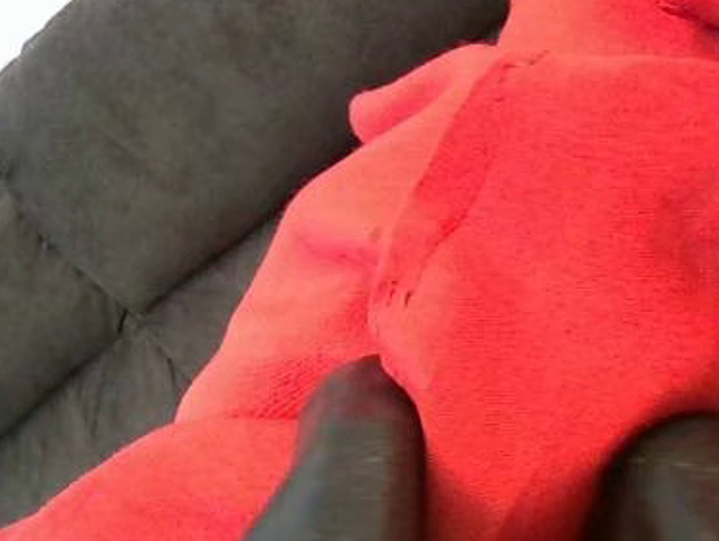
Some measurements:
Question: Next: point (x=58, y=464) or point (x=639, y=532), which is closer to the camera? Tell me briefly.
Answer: Point (x=639, y=532) is nearer the lens.

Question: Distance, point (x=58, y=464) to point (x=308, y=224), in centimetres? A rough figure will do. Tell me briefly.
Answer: Around 64 centimeters.

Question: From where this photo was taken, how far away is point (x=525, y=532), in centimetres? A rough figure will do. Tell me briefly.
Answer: It's 7 centimeters away.

